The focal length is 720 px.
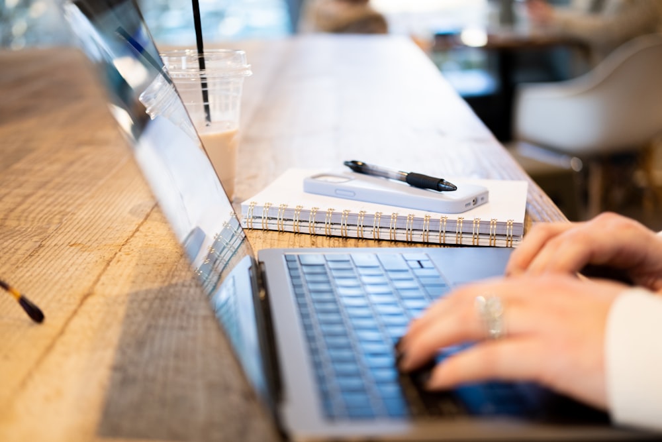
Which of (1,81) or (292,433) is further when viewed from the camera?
(1,81)

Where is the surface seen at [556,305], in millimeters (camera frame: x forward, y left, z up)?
(438, -138, -51)

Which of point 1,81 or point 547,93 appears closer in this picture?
point 1,81

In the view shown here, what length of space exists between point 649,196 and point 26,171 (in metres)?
2.87

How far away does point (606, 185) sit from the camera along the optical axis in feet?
9.83

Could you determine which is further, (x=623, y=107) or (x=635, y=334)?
(x=623, y=107)

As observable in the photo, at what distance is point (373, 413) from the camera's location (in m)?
0.39

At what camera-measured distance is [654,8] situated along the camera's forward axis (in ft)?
11.3

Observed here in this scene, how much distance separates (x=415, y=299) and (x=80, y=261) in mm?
336

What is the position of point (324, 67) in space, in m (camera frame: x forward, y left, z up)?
(1.98, 0.02, 0.42)

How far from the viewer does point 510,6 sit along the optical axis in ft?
15.4

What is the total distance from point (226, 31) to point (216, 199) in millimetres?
5042

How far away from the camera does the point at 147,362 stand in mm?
492

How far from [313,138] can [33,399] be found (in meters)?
0.79

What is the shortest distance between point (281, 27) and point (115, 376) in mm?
5281

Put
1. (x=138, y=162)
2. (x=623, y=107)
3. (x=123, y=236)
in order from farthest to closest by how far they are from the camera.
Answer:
(x=623, y=107) > (x=123, y=236) > (x=138, y=162)

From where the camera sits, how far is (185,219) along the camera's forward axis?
0.58 metres

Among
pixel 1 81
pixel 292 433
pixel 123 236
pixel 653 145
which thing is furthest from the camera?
pixel 653 145

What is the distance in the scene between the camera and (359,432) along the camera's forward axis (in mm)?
368

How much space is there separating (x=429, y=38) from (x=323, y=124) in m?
2.53

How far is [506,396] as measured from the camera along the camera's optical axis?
1.35 ft

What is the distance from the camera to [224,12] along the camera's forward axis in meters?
5.38

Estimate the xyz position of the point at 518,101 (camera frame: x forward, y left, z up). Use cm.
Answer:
(299, -78, 50)
